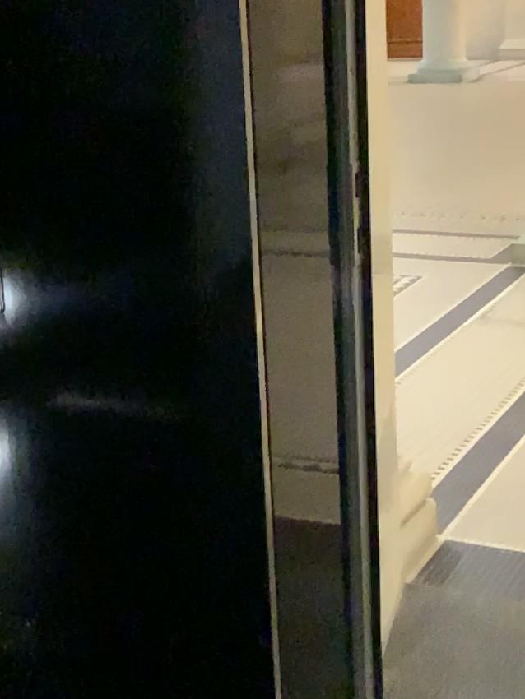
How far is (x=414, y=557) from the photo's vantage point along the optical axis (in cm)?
330

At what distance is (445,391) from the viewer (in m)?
4.58

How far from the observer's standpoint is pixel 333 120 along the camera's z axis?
2.22 m

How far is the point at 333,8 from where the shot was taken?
2.15m
